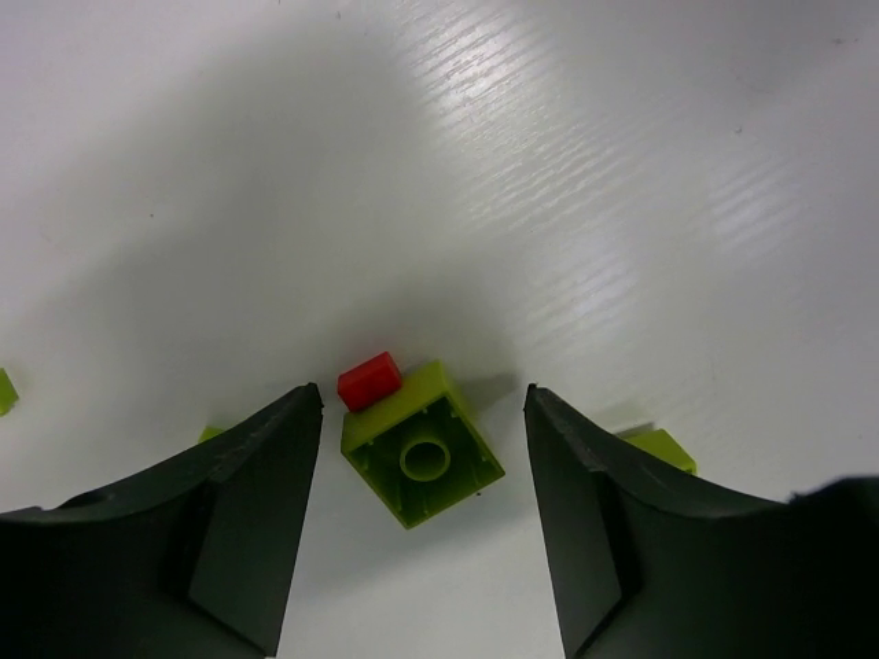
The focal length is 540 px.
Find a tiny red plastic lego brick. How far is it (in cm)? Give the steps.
Position in the image: (377, 378)
Opposite edges: (340, 398), (398, 367)
Span in pixels = √((398 - 340)² + (398 - 367)²) = 66 px
Real span ≈ 1.8 cm
Distance from the camera = focal length × real span / span in pixels = 540 × 1.8 / 66 = 14.7 cm
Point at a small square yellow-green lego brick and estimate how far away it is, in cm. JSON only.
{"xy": [7, 391], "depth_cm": 14.0}
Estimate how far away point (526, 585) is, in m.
0.190
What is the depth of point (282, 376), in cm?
15.0
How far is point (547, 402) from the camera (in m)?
0.127
